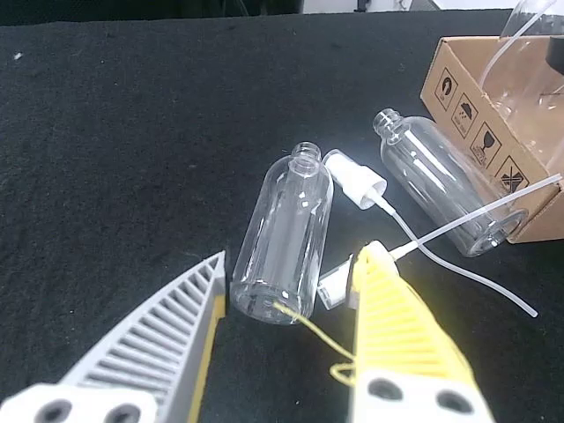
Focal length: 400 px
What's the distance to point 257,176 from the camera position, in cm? 29.7
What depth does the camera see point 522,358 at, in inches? 8.3
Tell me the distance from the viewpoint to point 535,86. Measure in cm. 33.0
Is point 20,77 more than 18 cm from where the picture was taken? yep
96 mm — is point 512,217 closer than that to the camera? nope
